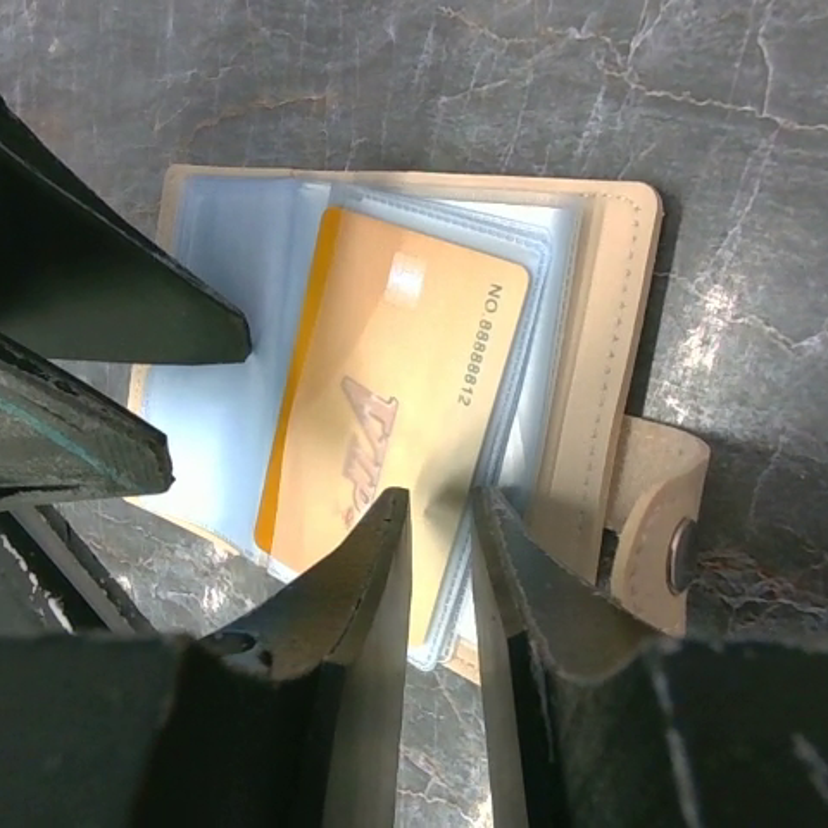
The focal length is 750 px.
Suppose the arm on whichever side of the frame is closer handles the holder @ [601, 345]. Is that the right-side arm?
yes
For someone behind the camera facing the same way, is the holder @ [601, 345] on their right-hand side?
yes
